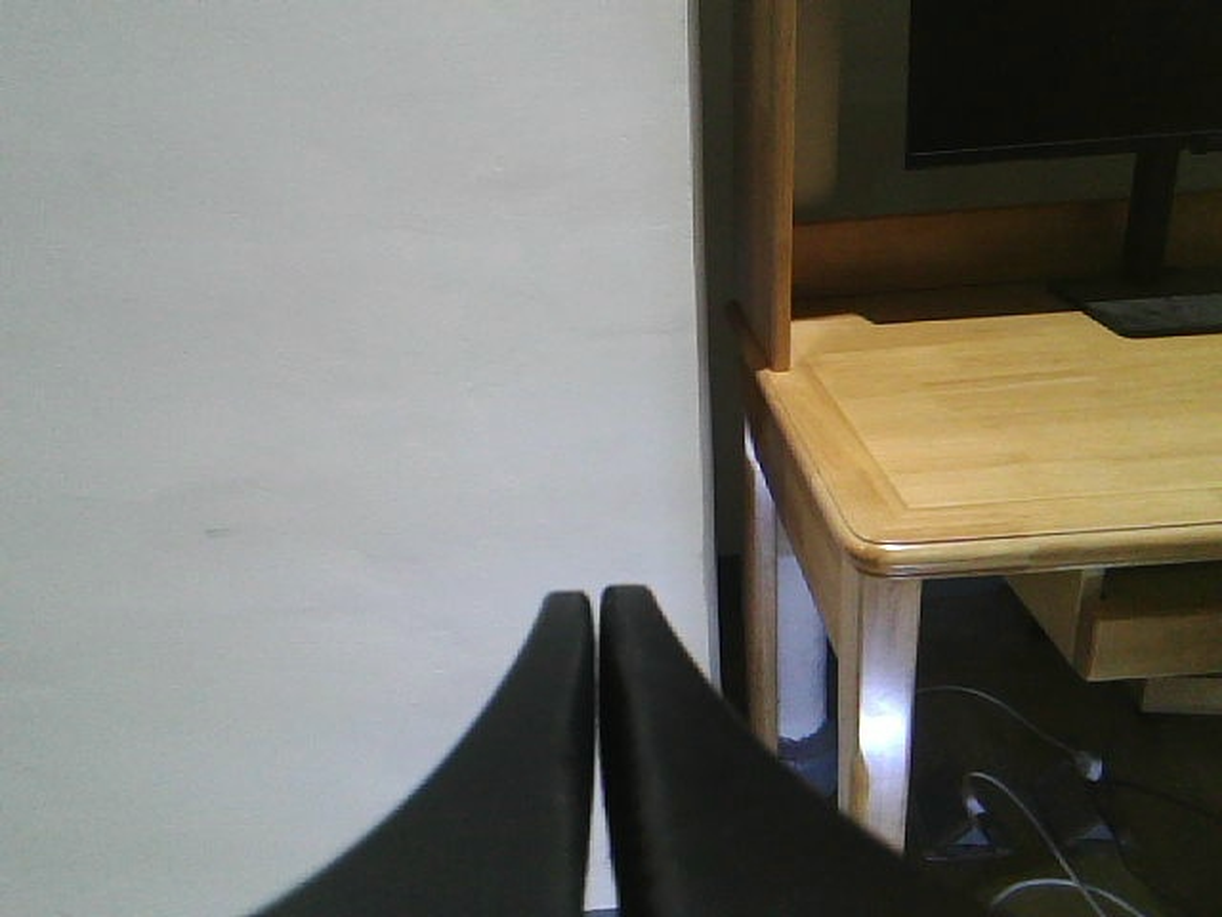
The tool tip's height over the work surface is 21.7 centimetres.
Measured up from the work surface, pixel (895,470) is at 0.0 centimetres.
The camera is 29.2 centimetres above the work surface.
